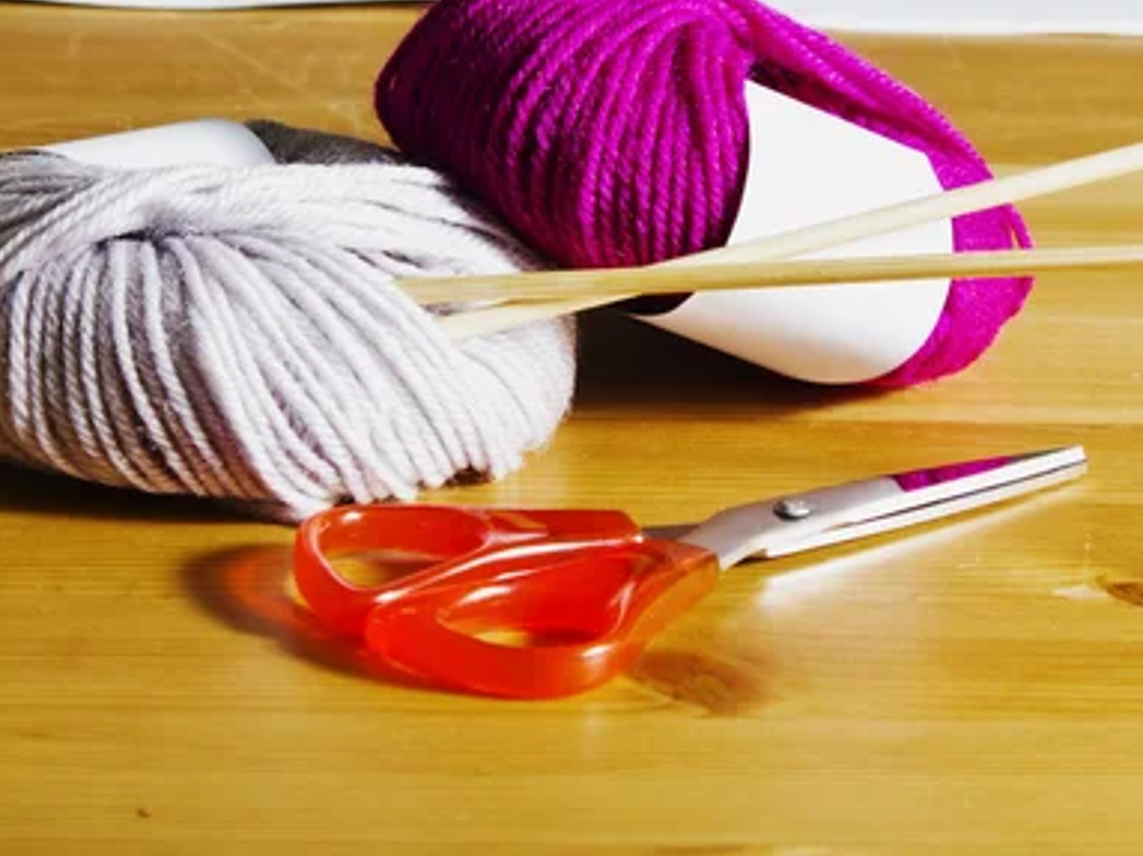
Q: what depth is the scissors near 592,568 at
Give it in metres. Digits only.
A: 0.671
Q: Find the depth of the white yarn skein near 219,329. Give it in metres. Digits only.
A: 0.670
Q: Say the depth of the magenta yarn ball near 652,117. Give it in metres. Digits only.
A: 0.700
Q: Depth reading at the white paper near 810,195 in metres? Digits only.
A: 0.711
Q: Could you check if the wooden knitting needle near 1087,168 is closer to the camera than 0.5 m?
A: nope
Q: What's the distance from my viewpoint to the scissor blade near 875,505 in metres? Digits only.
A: 0.696
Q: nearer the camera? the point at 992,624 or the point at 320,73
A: point at 992,624
